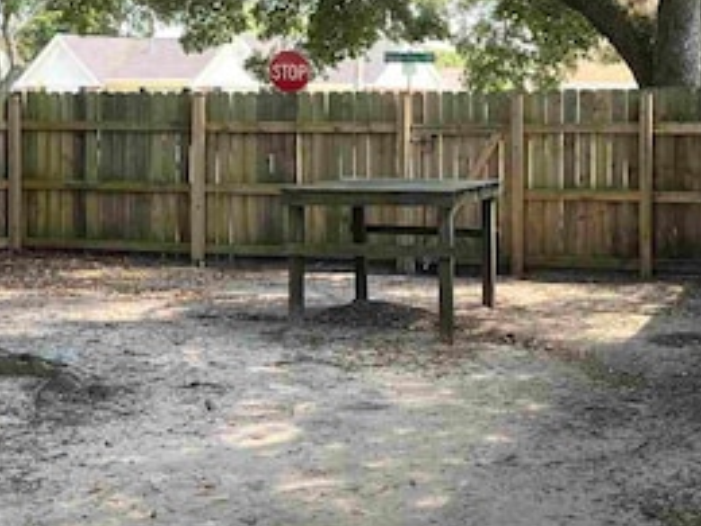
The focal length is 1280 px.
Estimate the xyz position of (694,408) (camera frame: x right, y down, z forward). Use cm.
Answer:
(182, 77, 676)

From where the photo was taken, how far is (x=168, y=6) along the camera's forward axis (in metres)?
17.6

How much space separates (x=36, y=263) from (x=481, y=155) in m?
4.54

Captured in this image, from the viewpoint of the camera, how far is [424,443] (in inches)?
243

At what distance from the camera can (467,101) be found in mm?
11941

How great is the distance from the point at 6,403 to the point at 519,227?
19.5 ft

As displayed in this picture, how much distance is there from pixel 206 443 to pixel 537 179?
6.22 m

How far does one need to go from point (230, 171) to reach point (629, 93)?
4.04m

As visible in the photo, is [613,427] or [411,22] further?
[411,22]

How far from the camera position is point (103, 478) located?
570 cm

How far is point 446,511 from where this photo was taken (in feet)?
16.8

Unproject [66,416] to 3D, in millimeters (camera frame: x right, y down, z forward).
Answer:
(-1448, 776, 6799)

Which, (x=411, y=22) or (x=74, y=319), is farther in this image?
(x=411, y=22)

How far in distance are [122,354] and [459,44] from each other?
1674 cm

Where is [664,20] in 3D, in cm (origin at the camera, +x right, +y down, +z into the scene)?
(331, -255, 1318)

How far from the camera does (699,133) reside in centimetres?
1116

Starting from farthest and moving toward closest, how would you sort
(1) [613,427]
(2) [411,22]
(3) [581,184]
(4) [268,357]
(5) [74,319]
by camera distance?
(2) [411,22] → (3) [581,184] → (5) [74,319] → (4) [268,357] → (1) [613,427]

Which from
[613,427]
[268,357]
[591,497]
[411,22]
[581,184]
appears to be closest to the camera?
[591,497]

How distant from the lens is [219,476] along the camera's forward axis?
5717 mm

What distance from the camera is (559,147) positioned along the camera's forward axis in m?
11.7

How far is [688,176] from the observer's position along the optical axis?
1124cm

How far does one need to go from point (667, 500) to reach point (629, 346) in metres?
3.31
